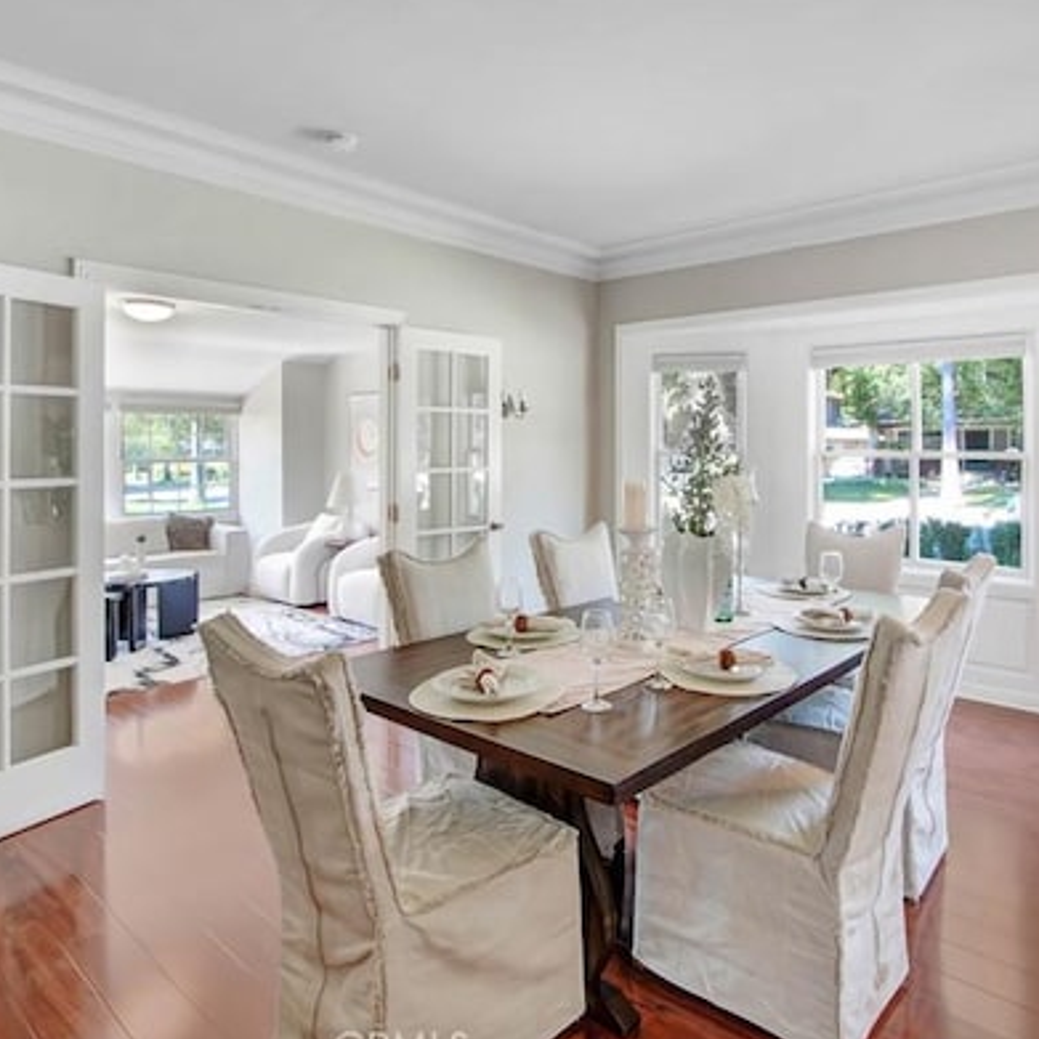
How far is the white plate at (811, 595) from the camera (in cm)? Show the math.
Opposite edges: (758, 592), (851, 597)
Actual span ≈ 38.0 cm
Span in pixels = √((851 - 758)² + (597 - 592)²) = 93 px
Focal length ≈ 790 px
Depth = focal length × actual span / span in pixels = 790 × 38.0 / 93 = 322.8 cm
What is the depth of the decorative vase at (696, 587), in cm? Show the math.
Opposite edges: (696, 535), (696, 634)
Actual span ≈ 33.1 cm
Span in pixels = 634 - 535 = 99 px
Depth = focal length × actual span / span in pixels = 790 × 33.1 / 99 = 264.1 cm
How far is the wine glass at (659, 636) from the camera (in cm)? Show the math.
Opposite edges: (656, 587), (661, 690)
Actual span ≈ 30.9 cm
Span in pixels = √((661 - 656)² + (690 - 587)²) = 103 px
Depth = focal length × actual span / span in pixels = 790 × 30.9 / 103 = 237.0 cm
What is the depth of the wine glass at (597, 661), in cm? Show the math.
Opposite edges: (596, 606), (596, 714)
Actual span ≈ 27.1 cm
Span in pixels = 714 - 606 = 108 px
Depth = focal length × actual span / span in pixels = 790 × 27.1 / 108 = 198.2 cm
